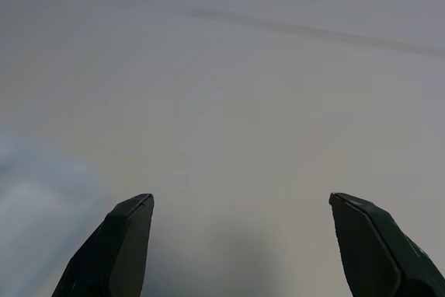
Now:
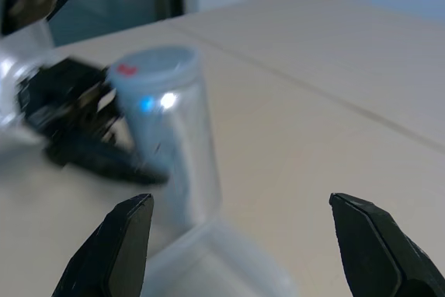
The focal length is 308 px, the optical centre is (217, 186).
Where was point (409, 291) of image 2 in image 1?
on the gripper
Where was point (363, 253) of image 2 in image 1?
on the gripper
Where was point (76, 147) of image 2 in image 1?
out of view
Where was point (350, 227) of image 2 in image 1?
on the gripper
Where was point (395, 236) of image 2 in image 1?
on the gripper
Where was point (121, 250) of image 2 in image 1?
on the gripper
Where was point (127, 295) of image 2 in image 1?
on the gripper
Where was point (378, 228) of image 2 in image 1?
on the gripper
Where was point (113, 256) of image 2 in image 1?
on the gripper
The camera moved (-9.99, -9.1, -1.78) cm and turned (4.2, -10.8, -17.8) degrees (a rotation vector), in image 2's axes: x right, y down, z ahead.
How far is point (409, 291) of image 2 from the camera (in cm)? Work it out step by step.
Same point in image 1: it moves with the camera, so can't triangulate
Depth by eye ≈ 7.6 cm
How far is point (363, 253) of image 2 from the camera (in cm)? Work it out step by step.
Same point in image 1: it moves with the camera, so can't triangulate
Depth by eye ≈ 9.6 cm
